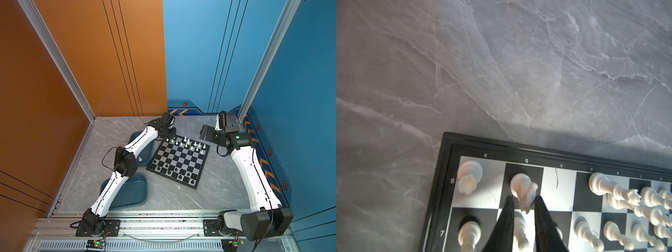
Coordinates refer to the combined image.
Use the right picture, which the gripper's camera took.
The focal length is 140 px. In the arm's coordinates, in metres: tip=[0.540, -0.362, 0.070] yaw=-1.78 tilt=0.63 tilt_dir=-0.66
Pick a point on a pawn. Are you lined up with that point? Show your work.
Pawn: pixel (520, 229)
Going straight down, the gripper lands at: (523, 205)
Offset right in the image ≈ 0.003 m
Offset up in the image ≈ -0.024 m
Image right, in the arm's axes = (cos(yaw), sin(yaw)) = (cos(-1.78), sin(-1.78)) = (-0.208, -0.978)
Image up, in the arm's axes = (-sin(yaw), cos(yaw)) = (0.978, -0.208)
Move = offset right · image right + offset up · image up = 0.003 · (-0.208, -0.978) + (-0.024) · (0.978, -0.208) = (-0.024, 0.002) m
New position = tip + move = (0.540, -0.362) + (-0.024, 0.002) = (0.516, -0.360) m
Length of the move = √((-0.024)² + 0.002²) = 0.024 m
Lined up (within 0.02 m)? 0.024 ≥ 0.02, so no
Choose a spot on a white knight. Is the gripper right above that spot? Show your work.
White knight: pixel (523, 187)
Going straight down, the gripper lands at: (523, 205)
Offset right in the image ≈ 0.002 m
Offset up in the image ≈ 0.008 m
Image right, in the arm's axes = (cos(yaw), sin(yaw)) = (cos(-1.78), sin(-1.78)) = (-0.208, -0.978)
Image up, in the arm's axes = (-sin(yaw), cos(yaw)) = (0.978, -0.208)
Move = offset right · image right + offset up · image up = 0.002 · (-0.208, -0.978) + 0.008 · (0.978, -0.208) = (0.007, -0.004) m
New position = tip + move = (0.540, -0.362) + (0.007, -0.004) = (0.547, -0.366) m
Length of the move = √(0.007² + (-0.004)²) = 0.008 m
Lined up (within 0.02 m)? 0.008 < 0.02, so yes
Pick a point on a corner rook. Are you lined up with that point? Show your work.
Corner rook: pixel (469, 176)
Going straight down, the gripper lands at: (523, 205)
Offset right in the image ≈ -0.034 m
Offset up in the image ≈ 0.020 m
Image right, in the arm's axes = (cos(yaw), sin(yaw)) = (cos(-1.78), sin(-1.78)) = (-0.208, -0.978)
Image up, in the arm's axes = (-sin(yaw), cos(yaw)) = (0.978, -0.208)
Move = offset right · image right + offset up · image up = -0.034 · (-0.208, -0.978) + 0.020 · (0.978, -0.208) = (0.027, 0.029) m
New position = tip + move = (0.540, -0.362) + (0.027, 0.029) = (0.567, -0.333) m
Length of the move = √(0.027² + 0.029²) = 0.040 m
Lined up (within 0.02 m)? 0.040 ≥ 0.02, so no
